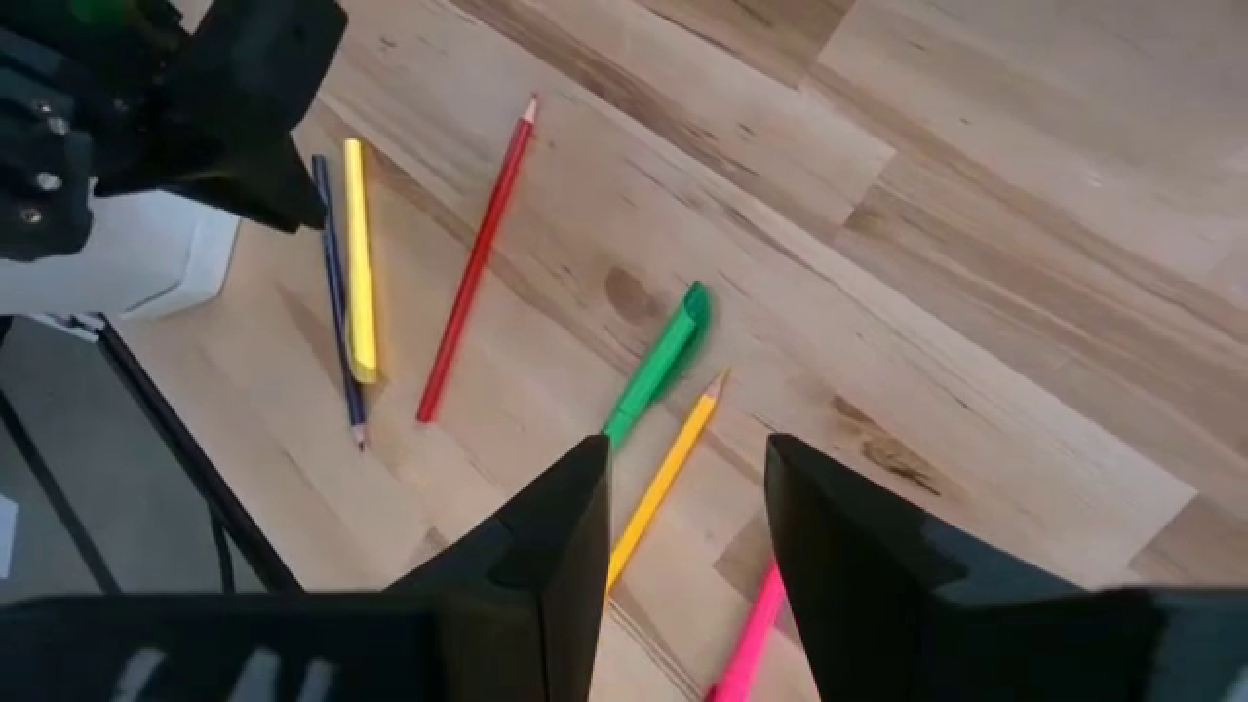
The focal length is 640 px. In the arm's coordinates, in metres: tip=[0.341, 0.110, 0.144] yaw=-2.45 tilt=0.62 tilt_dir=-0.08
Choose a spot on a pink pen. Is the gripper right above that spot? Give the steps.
Pink pen: at (755, 624)
Going straight down, the gripper lands at: (844, 424)
Gap right in the picture: about -0.034 m
Gap up in the picture: about -0.079 m
Picture right, in the arm's axes = (cos(yaw), sin(yaw)) = (cos(-2.45), sin(-2.45)) = (-0.770, -0.638)
Picture up, in the arm's axes = (-sin(yaw), cos(yaw)) = (0.638, -0.770)
Move = gap right * picture right + gap up * picture up = -0.034 * (-0.770, -0.638) + (-0.079) * (0.638, -0.770) = (-0.024, 0.083) m
Goal = tip + move = (0.341, 0.110) + (-0.024, 0.083) = (0.317, 0.193) m
Distance to move = sqrt((-0.024)^2 + 0.083^2) = 0.086 m
Lined up (within 0.02 m)? 0.086 >= 0.02, so no
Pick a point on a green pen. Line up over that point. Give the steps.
Green pen: at (669, 357)
Going straight down, the gripper lands at: (844, 424)
Gap right in the picture: about -0.068 m
Gap up in the picture: about 0.026 m
Picture right, in the arm's axes = (cos(yaw), sin(yaw)) = (cos(-2.45), sin(-2.45)) = (-0.770, -0.638)
Picture up, in the arm's axes = (-sin(yaw), cos(yaw)) = (0.638, -0.770)
Move = gap right * picture right + gap up * picture up = -0.068 * (-0.770, -0.638) + 0.026 * (0.638, -0.770) = (0.069, 0.023) m
Goal = tip + move = (0.341, 0.110) + (0.069, 0.023) = (0.410, 0.133) m
Distance to move = sqrt(0.069^2 + 0.023^2) = 0.073 m
Already lined up (within 0.02 m)? 0.073 >= 0.02, so no
